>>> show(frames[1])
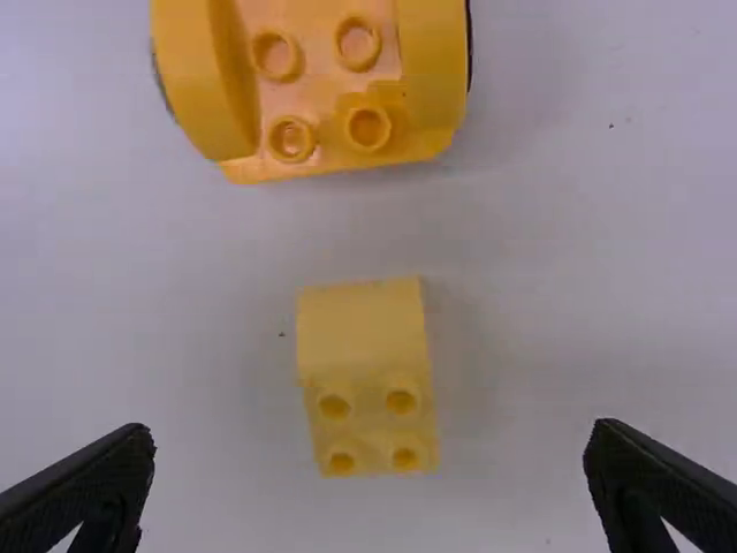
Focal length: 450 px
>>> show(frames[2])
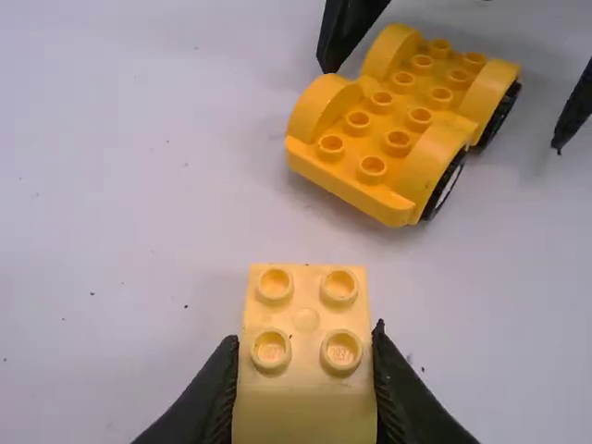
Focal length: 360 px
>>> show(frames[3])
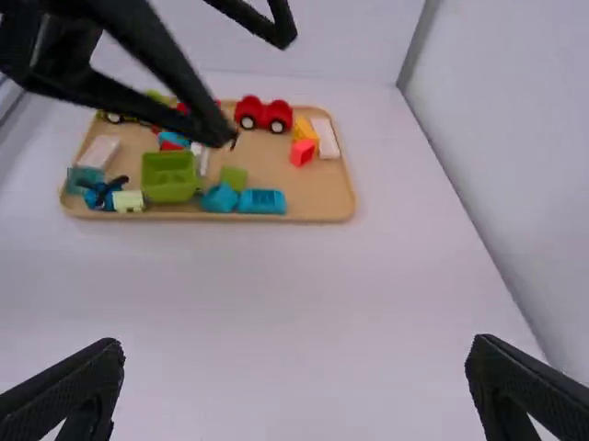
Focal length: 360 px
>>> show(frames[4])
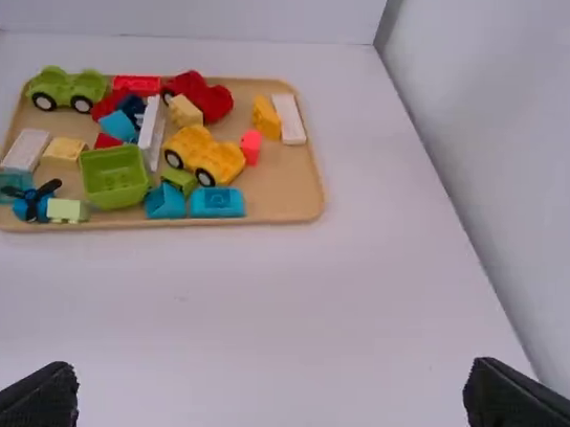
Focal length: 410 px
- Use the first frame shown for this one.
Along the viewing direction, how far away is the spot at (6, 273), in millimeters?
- 128 mm
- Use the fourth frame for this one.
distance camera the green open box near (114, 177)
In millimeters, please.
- 464 mm
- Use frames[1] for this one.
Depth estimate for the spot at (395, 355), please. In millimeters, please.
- 109 mm
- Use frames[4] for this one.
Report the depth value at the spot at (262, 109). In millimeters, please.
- 563 mm
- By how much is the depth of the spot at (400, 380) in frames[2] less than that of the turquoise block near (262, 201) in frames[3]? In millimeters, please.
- 395 mm
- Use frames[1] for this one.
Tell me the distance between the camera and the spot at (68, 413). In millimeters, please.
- 141 mm
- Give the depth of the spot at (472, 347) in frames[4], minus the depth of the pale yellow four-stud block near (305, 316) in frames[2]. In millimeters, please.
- 341 mm
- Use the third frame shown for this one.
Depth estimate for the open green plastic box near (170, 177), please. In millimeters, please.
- 469 mm
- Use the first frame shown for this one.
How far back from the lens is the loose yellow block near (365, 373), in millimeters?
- 109 mm
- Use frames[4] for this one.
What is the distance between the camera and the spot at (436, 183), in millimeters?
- 574 mm
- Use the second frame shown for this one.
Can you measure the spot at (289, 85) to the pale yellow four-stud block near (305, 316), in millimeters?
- 133 mm
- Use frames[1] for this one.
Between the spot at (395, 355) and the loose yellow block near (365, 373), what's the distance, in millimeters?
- 8 mm
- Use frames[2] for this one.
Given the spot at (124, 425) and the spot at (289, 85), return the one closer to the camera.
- The spot at (124, 425)
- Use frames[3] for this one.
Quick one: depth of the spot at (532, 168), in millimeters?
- 459 mm
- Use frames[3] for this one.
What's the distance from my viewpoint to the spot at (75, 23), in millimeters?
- 123 mm
